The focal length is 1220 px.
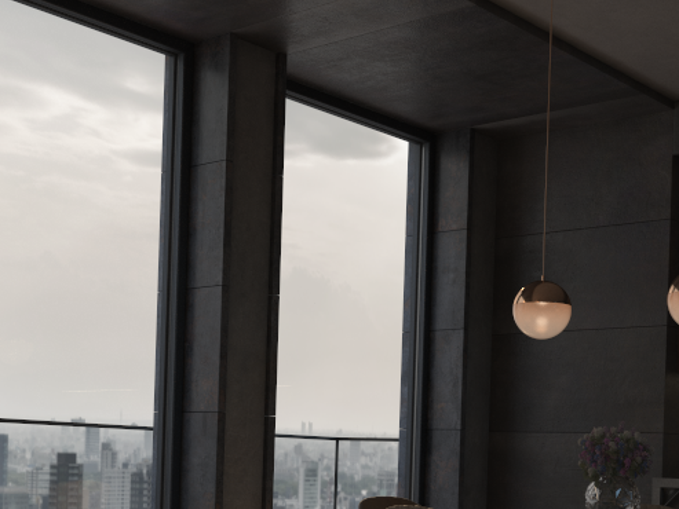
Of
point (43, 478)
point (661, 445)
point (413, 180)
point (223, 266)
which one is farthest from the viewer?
point (413, 180)

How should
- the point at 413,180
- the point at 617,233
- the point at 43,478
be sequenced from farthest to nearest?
the point at 413,180 > the point at 617,233 > the point at 43,478

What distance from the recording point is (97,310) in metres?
5.70

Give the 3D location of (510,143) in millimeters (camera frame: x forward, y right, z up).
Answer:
(7649, 1052, 670)

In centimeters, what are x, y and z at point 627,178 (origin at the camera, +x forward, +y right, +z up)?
(704, 165, 43)

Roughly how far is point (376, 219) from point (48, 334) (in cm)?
235

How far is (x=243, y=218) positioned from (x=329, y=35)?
3.13 ft

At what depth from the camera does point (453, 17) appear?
5.73 meters

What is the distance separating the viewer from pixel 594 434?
458cm

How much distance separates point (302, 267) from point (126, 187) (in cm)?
120

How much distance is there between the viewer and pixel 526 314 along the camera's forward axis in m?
4.89

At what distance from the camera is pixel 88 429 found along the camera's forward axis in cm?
559

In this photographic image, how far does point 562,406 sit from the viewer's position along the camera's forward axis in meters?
7.08

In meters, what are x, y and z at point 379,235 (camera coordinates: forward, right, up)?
(7.21, 0.23, 0.10)

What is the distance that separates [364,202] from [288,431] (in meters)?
1.45

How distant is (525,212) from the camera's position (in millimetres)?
7489

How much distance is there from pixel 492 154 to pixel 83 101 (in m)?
2.82

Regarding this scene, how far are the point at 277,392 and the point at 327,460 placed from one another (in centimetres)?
53

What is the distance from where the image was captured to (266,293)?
6.12 metres

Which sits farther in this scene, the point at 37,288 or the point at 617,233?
the point at 617,233

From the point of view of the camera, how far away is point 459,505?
23.2ft

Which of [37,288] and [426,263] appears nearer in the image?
[37,288]

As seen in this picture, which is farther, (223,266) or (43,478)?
(223,266)
